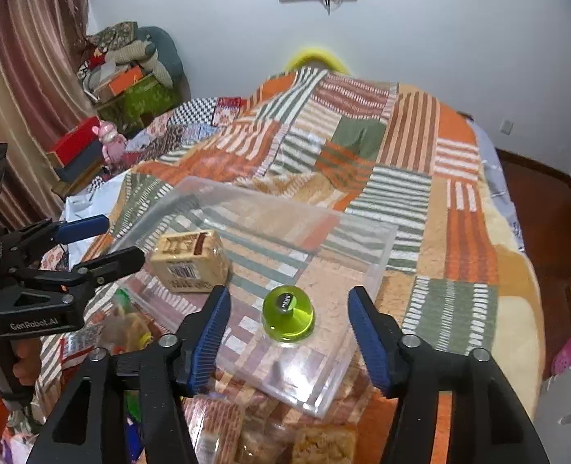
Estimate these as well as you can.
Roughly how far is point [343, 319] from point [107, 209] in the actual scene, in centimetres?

73.0

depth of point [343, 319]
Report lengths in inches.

8.9

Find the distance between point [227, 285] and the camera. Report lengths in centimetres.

27.0

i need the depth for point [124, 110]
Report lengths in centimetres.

118.1

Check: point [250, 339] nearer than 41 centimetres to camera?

Yes.

